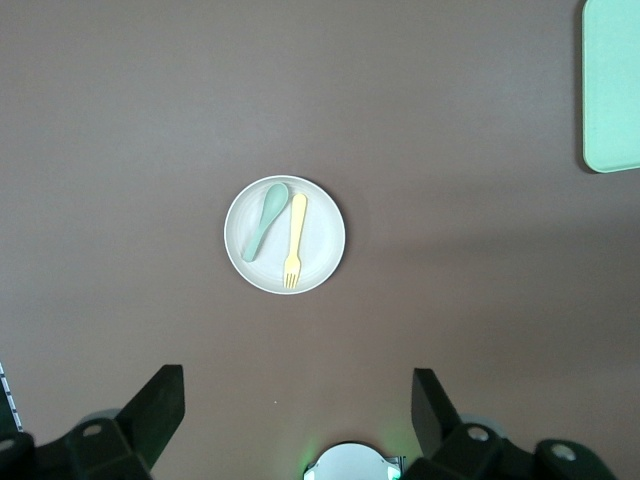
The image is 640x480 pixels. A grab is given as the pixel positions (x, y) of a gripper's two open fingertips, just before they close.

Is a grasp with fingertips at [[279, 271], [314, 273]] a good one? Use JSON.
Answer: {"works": false, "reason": "too_narrow"}

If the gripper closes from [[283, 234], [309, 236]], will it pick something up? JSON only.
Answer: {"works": true}

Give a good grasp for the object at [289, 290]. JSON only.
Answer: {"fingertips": [[284, 228], [305, 248]]}

